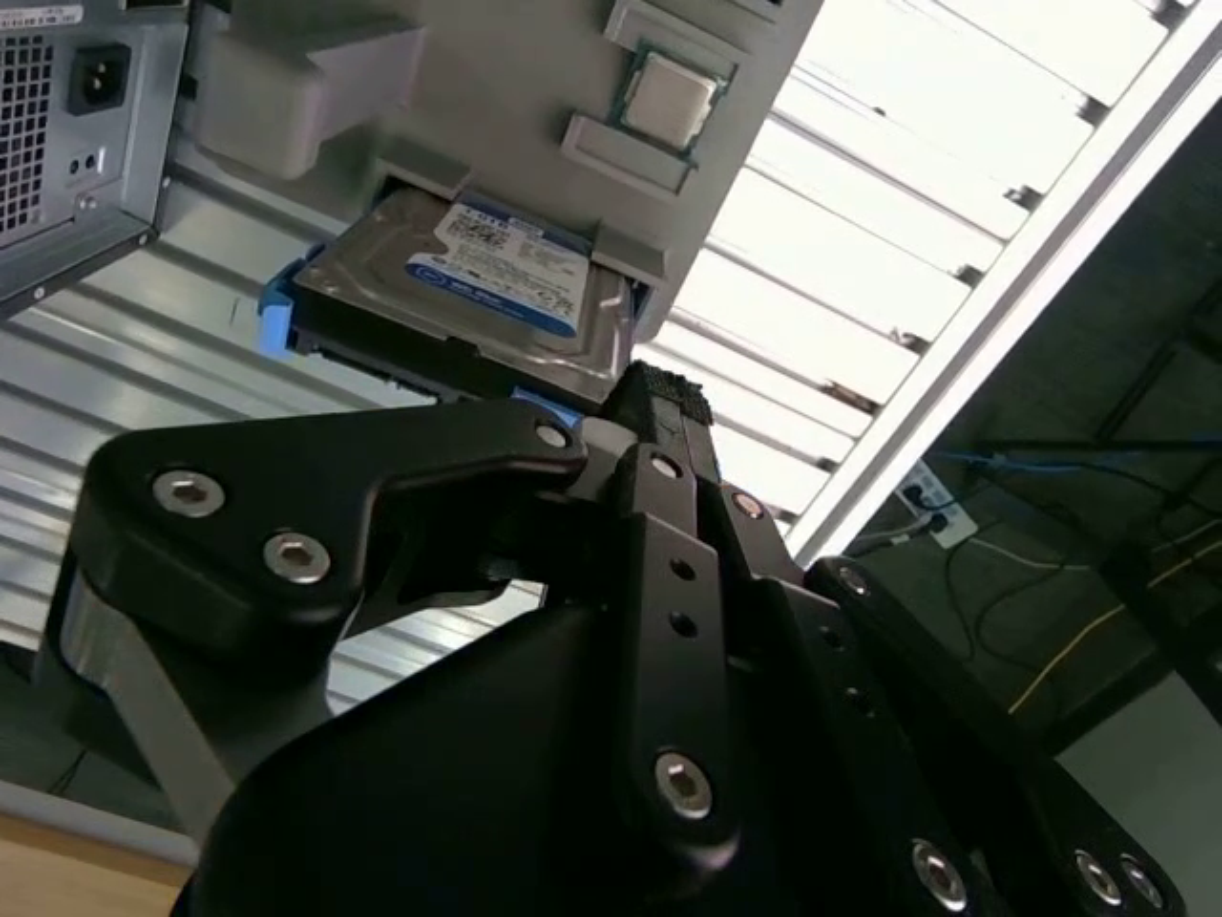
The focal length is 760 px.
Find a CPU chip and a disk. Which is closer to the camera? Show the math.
CPU chip: pixel (673, 90), depth ≈ 30.3 cm
Disk: pixel (478, 287), depth ≈ 25.1 cm
Comparison: 25.1 < 30.3
Closer to the camera: disk
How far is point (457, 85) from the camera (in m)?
0.316
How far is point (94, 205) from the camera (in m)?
0.320
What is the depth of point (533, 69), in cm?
31.1
